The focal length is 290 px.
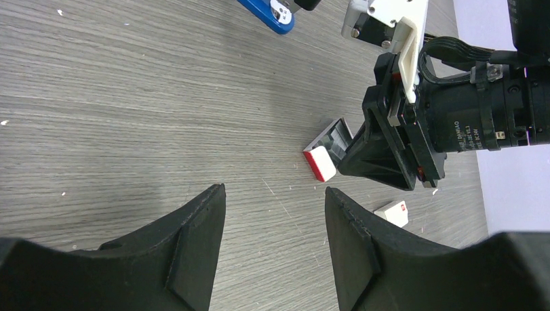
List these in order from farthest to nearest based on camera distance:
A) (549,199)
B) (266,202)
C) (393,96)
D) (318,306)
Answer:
1. (549,199)
2. (318,306)
3. (266,202)
4. (393,96)

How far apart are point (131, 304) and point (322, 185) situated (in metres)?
0.258

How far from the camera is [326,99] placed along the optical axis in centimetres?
33.1

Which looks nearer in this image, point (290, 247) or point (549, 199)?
point (290, 247)

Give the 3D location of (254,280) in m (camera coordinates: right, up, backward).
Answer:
(-0.016, -0.101, -0.236)

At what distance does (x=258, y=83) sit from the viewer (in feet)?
0.882

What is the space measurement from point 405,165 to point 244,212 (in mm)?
134

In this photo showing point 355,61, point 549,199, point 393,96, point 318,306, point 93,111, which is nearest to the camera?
point 93,111

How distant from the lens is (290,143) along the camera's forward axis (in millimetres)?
284

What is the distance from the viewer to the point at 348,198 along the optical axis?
0.399ft

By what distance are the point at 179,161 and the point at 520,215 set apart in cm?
77.4

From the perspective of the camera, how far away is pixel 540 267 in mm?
31

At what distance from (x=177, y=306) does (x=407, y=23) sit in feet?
0.571

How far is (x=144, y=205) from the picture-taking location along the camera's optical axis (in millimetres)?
189

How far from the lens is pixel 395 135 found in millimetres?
210

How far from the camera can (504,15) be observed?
680 mm

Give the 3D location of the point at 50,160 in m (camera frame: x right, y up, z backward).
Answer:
(-0.123, -0.003, -0.161)

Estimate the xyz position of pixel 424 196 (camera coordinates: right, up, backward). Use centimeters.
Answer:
(24.2, -6.7, -46.7)

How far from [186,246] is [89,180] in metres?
0.118

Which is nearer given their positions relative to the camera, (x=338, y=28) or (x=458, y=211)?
(x=338, y=28)

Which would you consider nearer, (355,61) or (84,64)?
(84,64)

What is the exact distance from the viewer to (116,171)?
0.596 ft

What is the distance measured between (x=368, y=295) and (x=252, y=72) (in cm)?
22.3
